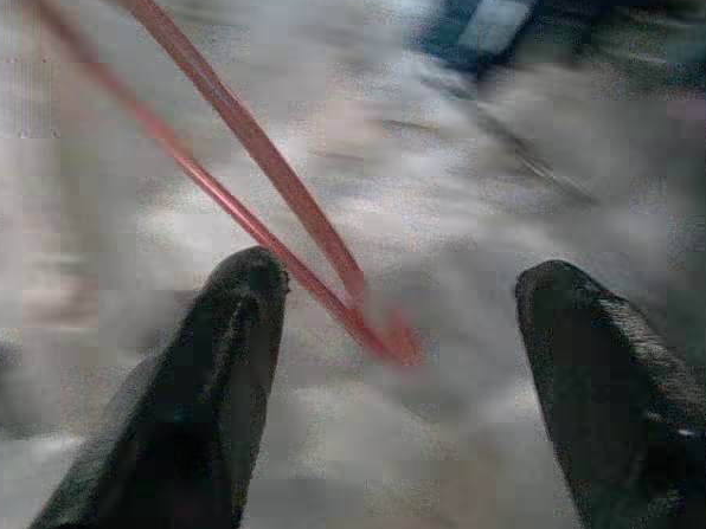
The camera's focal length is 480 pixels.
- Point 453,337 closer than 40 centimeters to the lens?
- no
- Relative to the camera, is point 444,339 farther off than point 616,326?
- yes
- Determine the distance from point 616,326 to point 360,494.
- 78.7 centimeters
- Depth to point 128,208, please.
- 84.2 centimeters
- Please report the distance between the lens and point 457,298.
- 93.3 centimeters
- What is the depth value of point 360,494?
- 76.9 centimeters
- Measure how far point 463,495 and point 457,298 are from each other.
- 34.8 centimeters
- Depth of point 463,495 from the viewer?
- 79.8 centimeters
